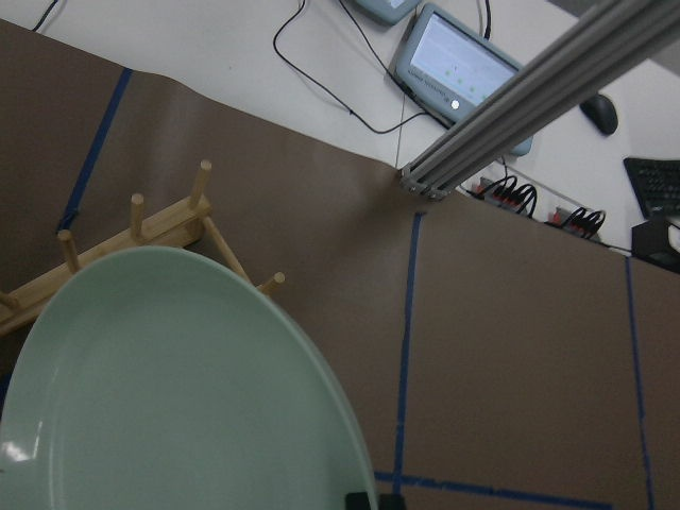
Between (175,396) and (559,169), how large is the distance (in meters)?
0.858

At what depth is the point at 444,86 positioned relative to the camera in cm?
88.9

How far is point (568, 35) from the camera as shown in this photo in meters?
0.468

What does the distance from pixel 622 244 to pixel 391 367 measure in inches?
21.86

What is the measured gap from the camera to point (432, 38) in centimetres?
91.3

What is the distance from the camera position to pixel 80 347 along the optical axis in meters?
0.232

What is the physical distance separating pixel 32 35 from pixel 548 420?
76.3 centimetres

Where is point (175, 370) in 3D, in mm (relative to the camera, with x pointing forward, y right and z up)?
(215, -86, -48)

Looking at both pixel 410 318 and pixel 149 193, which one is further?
pixel 410 318

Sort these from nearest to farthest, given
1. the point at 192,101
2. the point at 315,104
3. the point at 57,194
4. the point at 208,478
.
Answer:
the point at 208,478
the point at 57,194
the point at 192,101
the point at 315,104

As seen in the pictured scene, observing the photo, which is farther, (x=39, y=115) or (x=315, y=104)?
(x=315, y=104)

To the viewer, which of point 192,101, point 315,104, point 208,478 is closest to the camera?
point 208,478

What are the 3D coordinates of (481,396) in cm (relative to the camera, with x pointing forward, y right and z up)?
(65.7, 12.6, -18.0)

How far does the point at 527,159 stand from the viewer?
91.4cm

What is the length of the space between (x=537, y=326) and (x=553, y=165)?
346 mm

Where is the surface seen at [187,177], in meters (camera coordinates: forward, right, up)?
(0.569, -0.214, 0.085)

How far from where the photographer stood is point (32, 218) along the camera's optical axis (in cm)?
49.7

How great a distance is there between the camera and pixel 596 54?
45.6cm

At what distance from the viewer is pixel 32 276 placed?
1.577 ft

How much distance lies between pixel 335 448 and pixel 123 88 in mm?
534

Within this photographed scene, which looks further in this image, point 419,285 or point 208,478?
point 419,285

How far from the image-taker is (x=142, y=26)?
0.705 metres

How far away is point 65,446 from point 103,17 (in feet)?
2.098
